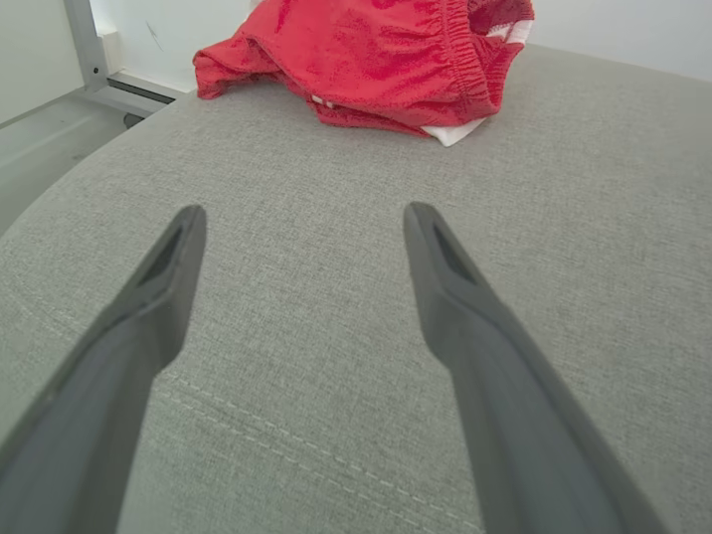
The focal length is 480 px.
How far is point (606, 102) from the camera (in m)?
0.365
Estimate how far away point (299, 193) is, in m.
0.283
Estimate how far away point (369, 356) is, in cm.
21.3
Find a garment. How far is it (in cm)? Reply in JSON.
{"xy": [375, 29], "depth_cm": 30.0}
